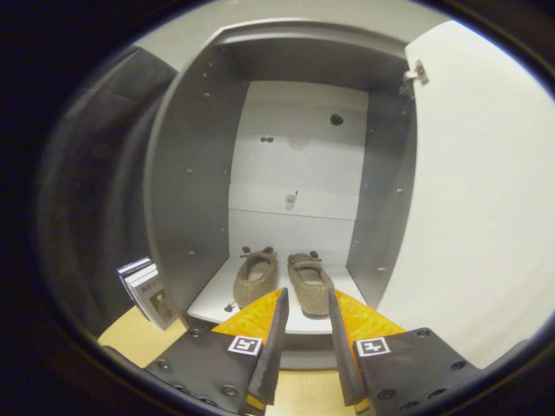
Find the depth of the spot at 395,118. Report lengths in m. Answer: 0.256 m
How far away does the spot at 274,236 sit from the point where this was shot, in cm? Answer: 50.3 cm
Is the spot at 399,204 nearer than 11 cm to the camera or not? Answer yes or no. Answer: no
